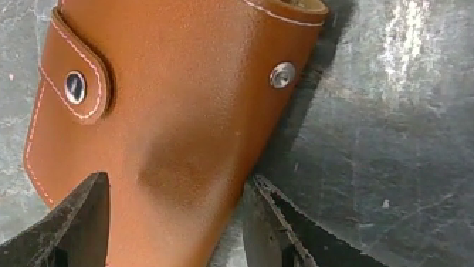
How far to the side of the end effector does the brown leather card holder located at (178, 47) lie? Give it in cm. right by 0.1 centimetres
